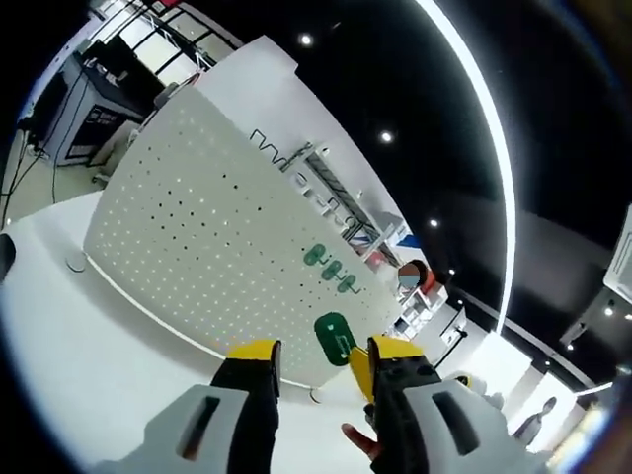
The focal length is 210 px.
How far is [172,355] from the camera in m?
0.27

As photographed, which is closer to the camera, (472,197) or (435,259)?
(472,197)

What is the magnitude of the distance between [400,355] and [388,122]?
2880mm

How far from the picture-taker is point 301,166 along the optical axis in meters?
2.65

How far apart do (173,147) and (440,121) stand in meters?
2.47

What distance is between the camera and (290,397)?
424 mm

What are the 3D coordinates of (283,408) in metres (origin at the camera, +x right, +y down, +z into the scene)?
(-0.088, 0.390, 0.369)

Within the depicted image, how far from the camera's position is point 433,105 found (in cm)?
164.5

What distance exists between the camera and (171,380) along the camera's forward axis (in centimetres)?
21.8

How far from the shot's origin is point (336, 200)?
304.9 centimetres

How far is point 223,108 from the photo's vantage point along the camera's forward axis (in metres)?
1.95

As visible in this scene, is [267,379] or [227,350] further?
[227,350]

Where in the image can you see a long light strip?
(499,143)

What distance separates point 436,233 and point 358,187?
1681 millimetres

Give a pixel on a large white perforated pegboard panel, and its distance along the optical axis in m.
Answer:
(207, 246), 0.300 m

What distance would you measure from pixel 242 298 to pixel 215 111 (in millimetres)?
318

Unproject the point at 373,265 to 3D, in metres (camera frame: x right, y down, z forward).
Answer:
(0.893, 0.393, 3.465)

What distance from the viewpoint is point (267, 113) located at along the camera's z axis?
221.5 cm

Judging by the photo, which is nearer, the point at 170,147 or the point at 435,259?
the point at 170,147
